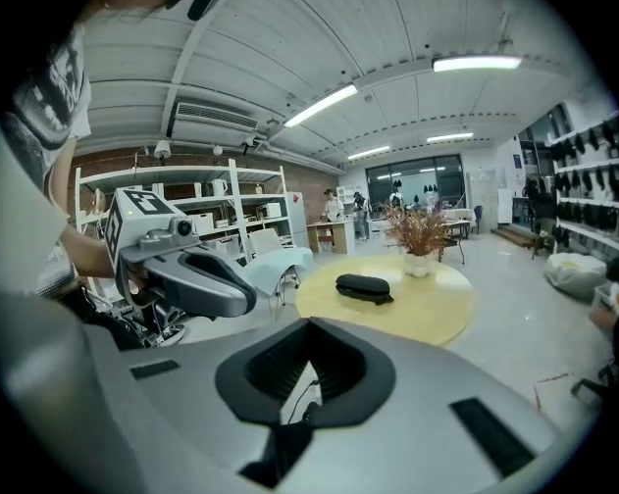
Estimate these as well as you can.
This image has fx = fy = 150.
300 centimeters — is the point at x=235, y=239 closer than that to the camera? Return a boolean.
True
